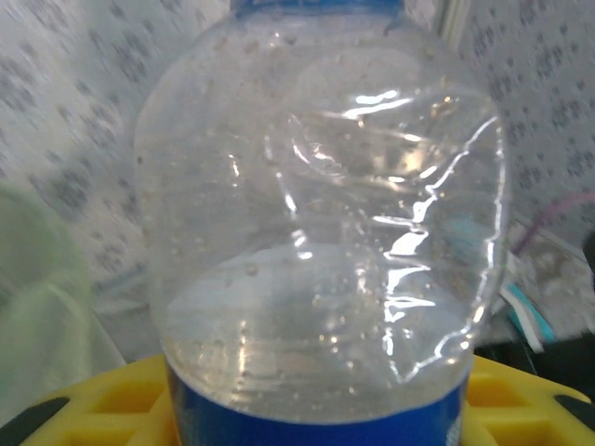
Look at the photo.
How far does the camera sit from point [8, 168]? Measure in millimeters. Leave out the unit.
387
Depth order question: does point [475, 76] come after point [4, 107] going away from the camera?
yes
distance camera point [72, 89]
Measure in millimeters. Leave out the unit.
381
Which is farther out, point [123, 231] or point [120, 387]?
point [123, 231]
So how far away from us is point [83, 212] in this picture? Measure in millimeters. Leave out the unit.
464
